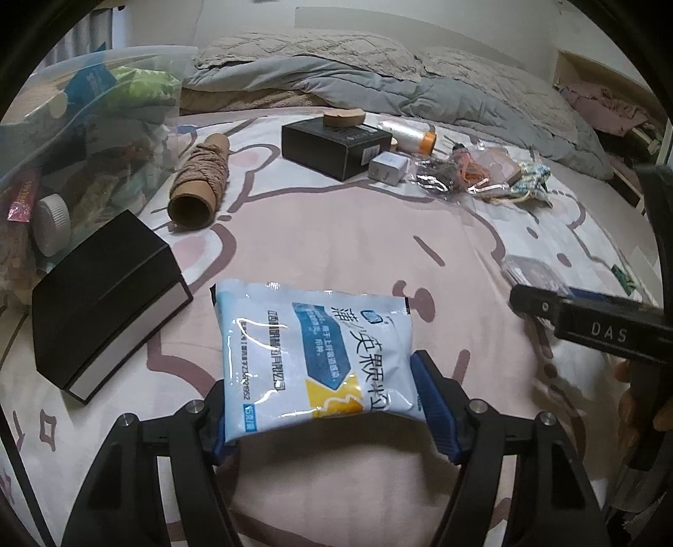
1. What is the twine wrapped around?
The twine is wrapped around a brown cardboard tube.
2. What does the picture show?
A gripper's dark jaws are around a white and blue packet on a patterned cloth, with boxes, a tube of twine, a plastic bin and other small items around it.
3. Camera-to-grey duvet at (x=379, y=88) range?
Approximately 531 millimeters.
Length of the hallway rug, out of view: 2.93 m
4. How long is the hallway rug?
2.93 m
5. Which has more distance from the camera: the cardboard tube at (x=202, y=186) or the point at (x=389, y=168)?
The point at (x=389, y=168).
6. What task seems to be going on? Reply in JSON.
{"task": "gripping a white and blue packet"}
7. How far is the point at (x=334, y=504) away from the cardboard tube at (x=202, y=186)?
Approximately 247 millimeters.
